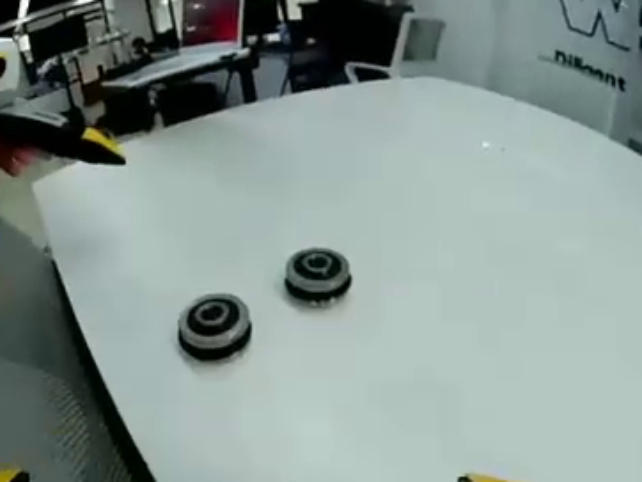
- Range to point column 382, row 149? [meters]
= 0.492
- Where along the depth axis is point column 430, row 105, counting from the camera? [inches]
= 29.8
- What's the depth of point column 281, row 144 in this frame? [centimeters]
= 50.8
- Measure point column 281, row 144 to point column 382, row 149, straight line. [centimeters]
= 13.7
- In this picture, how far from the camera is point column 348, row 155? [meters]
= 0.473
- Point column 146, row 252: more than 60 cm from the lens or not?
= No.
